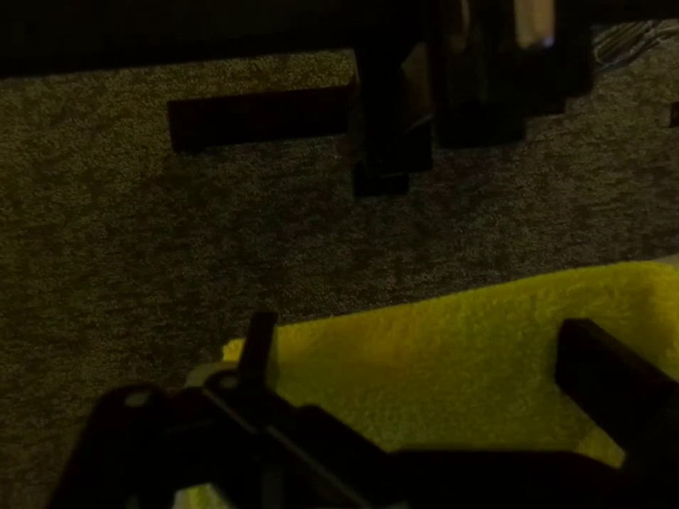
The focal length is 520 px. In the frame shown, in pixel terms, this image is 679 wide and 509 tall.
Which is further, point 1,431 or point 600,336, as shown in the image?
point 1,431

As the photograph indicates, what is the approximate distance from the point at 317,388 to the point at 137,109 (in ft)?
2.678

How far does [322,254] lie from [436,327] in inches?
29.26

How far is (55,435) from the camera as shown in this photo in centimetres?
88.7

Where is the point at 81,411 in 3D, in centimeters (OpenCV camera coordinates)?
(-44.9, 27.4, 88.6)

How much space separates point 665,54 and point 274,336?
1031mm

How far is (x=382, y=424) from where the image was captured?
15.6cm

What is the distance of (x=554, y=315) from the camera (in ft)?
0.517

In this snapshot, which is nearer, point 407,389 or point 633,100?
point 407,389

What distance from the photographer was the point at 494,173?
2.982 feet

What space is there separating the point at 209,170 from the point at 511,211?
0.525 m

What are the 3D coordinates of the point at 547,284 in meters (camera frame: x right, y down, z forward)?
(0.063, 0.009, 0.159)

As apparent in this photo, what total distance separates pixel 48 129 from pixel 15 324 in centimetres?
33.2

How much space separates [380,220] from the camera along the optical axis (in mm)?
900

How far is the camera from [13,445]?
2.889 ft

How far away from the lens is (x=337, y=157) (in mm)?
884

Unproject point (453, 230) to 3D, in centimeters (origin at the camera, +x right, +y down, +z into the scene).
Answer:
(19.9, -4.1, 91.3)

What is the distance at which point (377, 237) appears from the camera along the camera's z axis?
902 mm

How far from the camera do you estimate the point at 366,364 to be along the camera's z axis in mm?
155

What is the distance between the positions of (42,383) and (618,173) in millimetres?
1063

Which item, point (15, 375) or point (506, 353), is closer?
point (506, 353)
